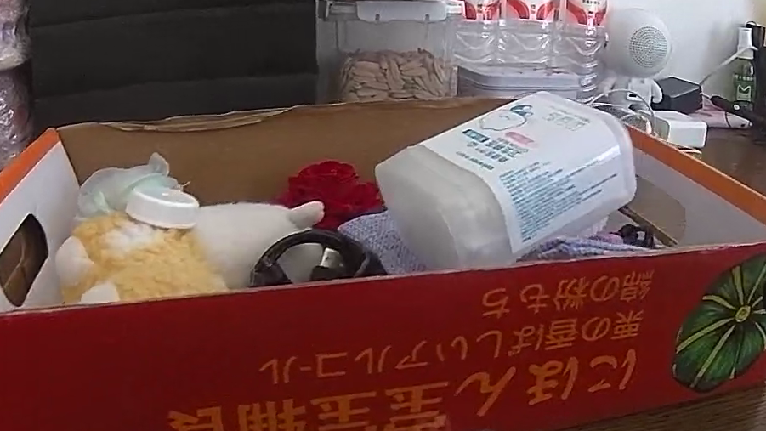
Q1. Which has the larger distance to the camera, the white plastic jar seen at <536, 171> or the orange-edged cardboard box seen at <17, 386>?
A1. white plastic jar

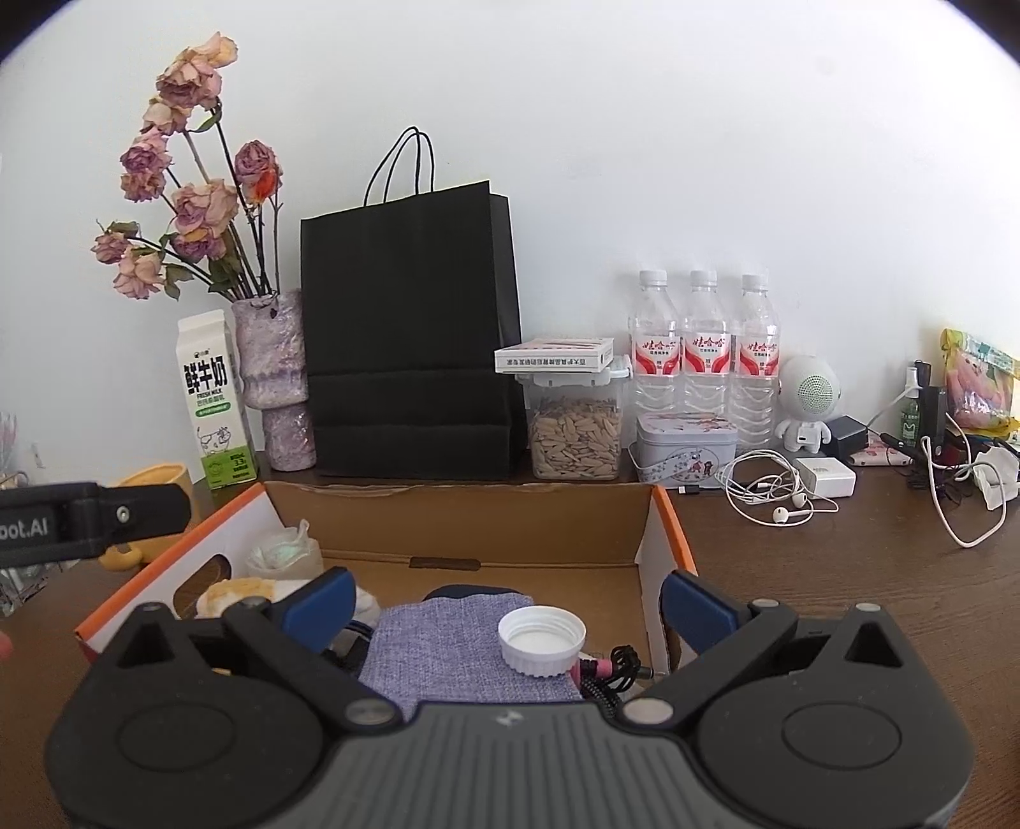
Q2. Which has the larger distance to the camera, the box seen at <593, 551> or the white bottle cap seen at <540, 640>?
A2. box

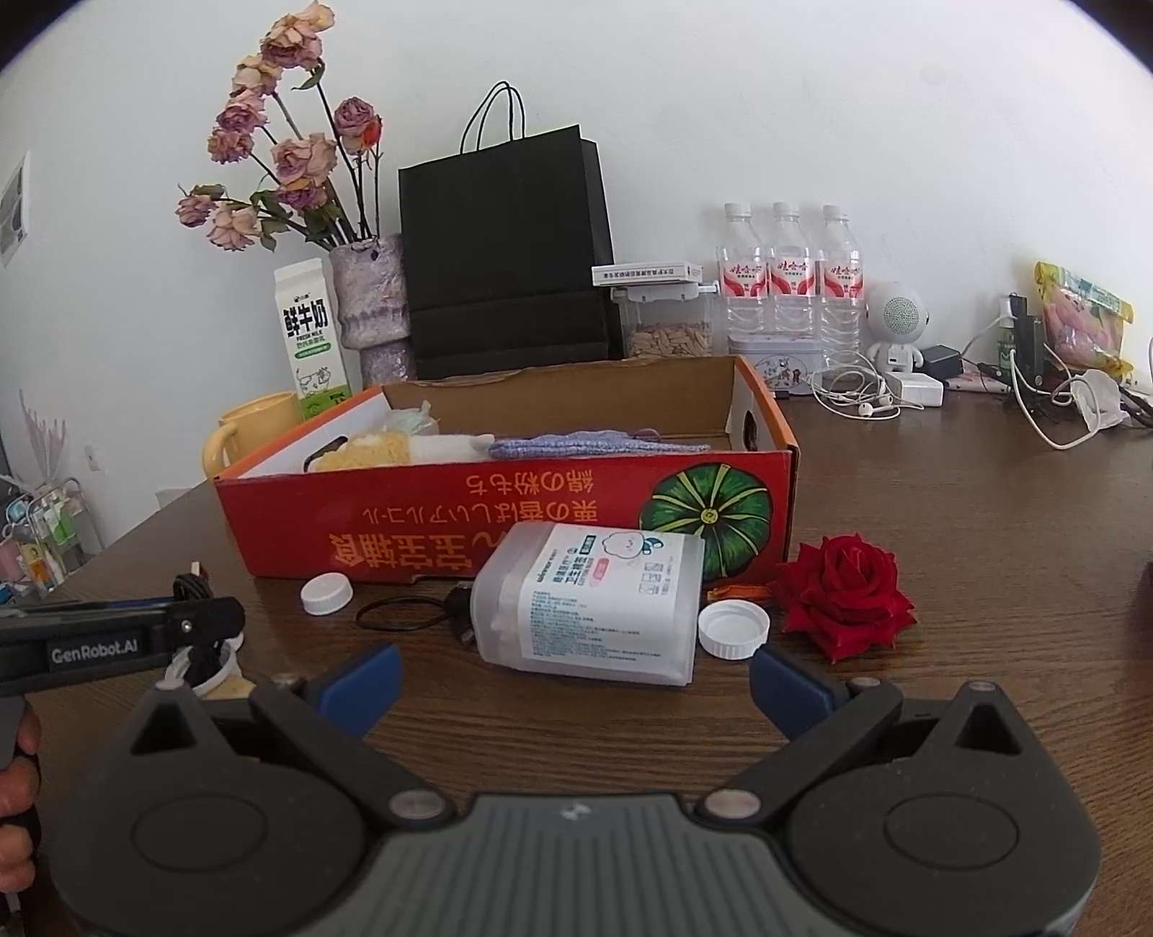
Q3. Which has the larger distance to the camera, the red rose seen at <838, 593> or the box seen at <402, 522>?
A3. box

